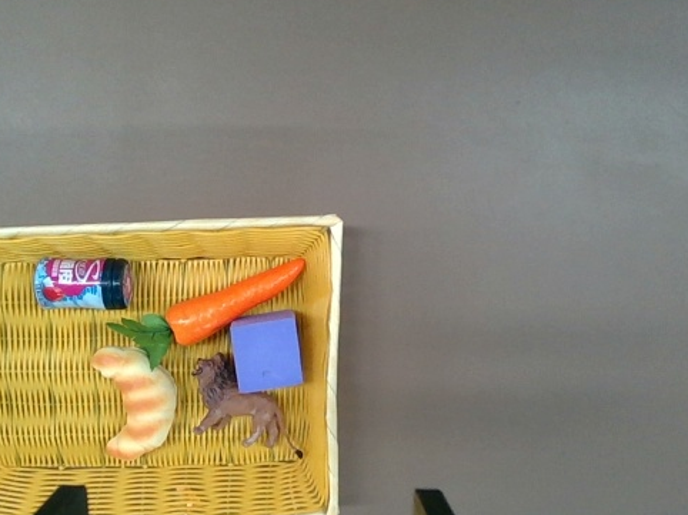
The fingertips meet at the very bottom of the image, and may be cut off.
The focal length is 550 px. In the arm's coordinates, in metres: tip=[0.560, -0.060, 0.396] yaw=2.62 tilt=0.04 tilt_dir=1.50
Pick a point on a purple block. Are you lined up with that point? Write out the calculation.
Purple block: pixel (266, 340)
Spot straight below the gripper: (271, 301)
Gap right in the image ≈ -0.004 m
Gap up in the image ≈ -0.027 m
Image right, in the arm's axes = (cos(yaw), sin(yaw)) = (cos(2.62), sin(2.62)) = (-0.867, 0.498)
Image up, in the arm's axes = (-sin(yaw), cos(yaw)) = (-0.498, -0.867)
Move = gap right × image right + gap up × image up = -0.004 × (-0.867, 0.498) + (-0.027) × (-0.498, -0.867) = (0.017, 0.021) m
Goal = tip + move = (0.560, -0.060) + (0.017, 0.021) = (0.577, -0.039) m
Distance to move = √(0.017² + 0.021²) = 0.027 m
Lined up (within 0.02 m)? 0.027 ≥ 0.02, so no
